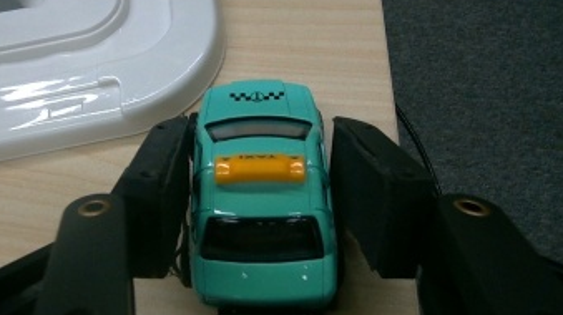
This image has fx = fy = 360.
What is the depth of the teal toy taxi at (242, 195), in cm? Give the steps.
True size ≈ 3.3 cm
Opposite edges: (190, 195), (329, 195)
Apparent size = 329 − 190 = 139 px
Depth = focal length × true size / apparent size = 360 × 3.3 / 139 = 8.5 cm
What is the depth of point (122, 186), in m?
0.071
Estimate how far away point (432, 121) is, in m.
0.803
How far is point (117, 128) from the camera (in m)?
0.122
